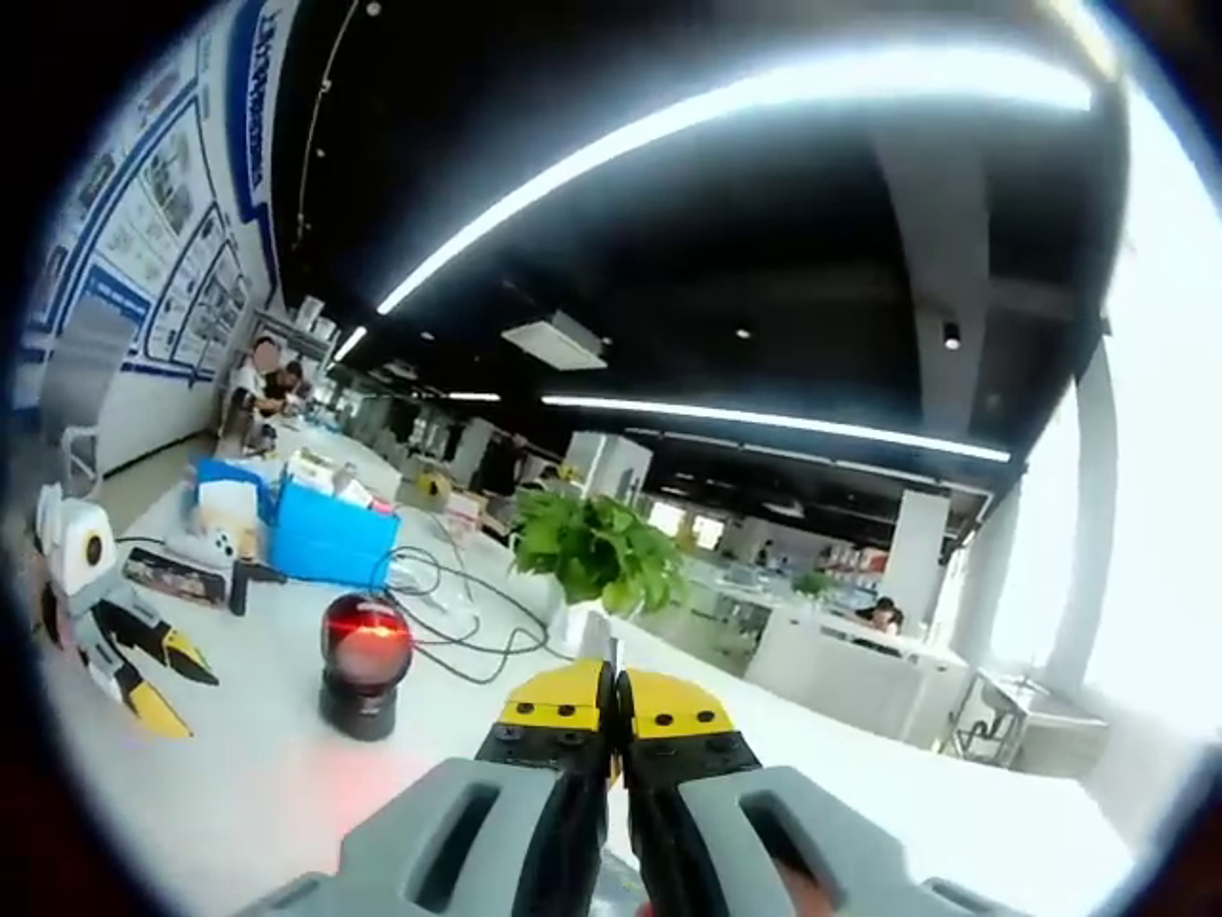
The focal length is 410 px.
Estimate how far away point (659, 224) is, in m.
2.227
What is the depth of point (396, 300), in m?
4.101
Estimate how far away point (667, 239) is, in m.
2.345
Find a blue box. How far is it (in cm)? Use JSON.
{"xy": [329, 539], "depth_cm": 50.7}
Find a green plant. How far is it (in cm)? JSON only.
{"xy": [604, 554], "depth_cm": 73.1}
